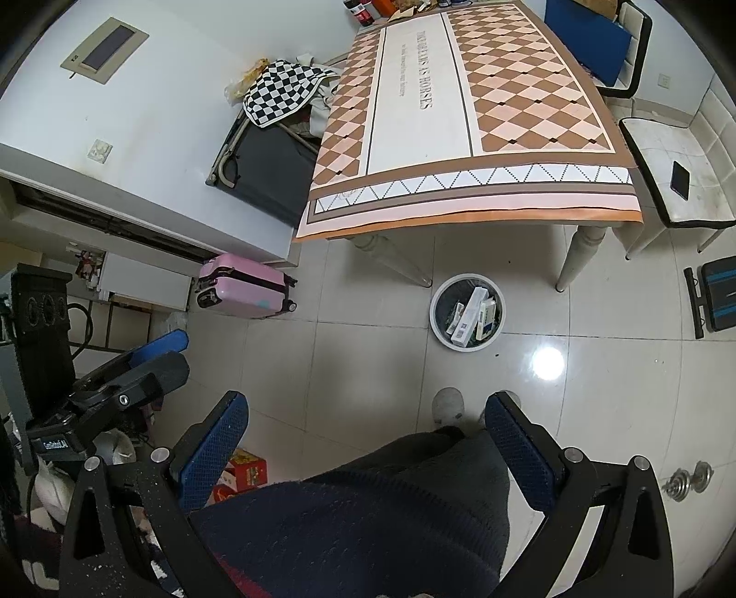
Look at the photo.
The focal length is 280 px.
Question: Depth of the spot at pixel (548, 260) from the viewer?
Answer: I'd estimate 93.9 cm.

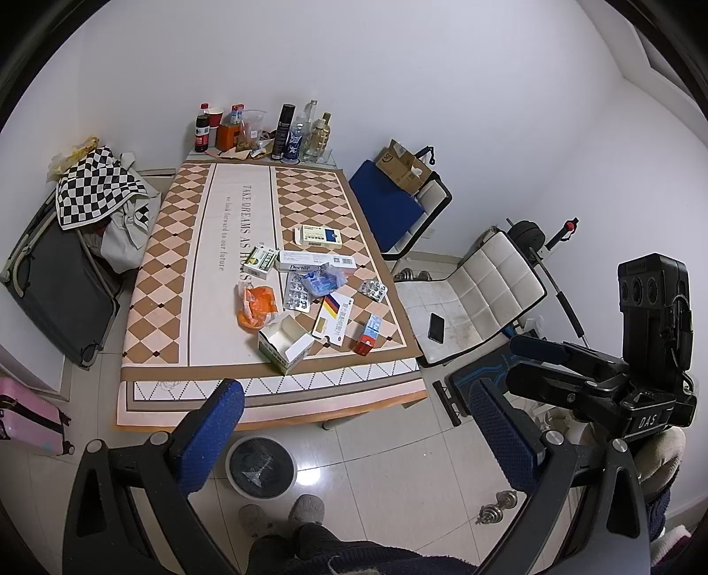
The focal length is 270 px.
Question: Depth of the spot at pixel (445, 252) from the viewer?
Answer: I'd estimate 214.3 cm.

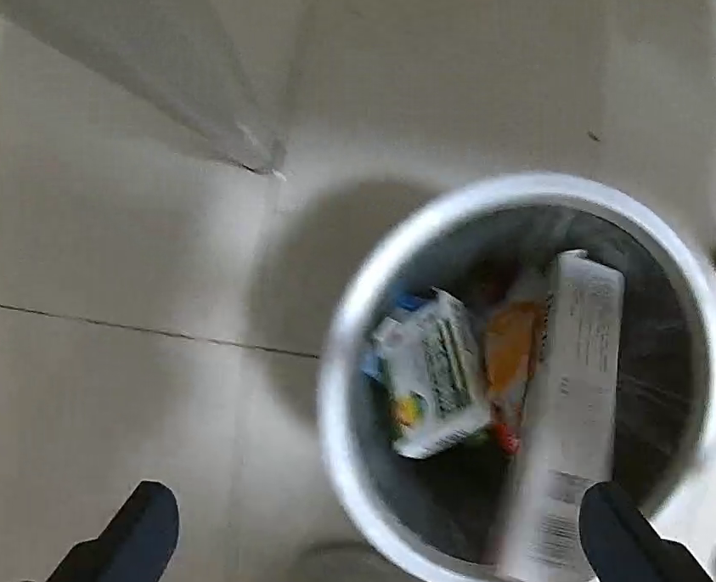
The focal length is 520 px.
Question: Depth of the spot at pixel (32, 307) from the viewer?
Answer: I'd estimate 50.5 cm.

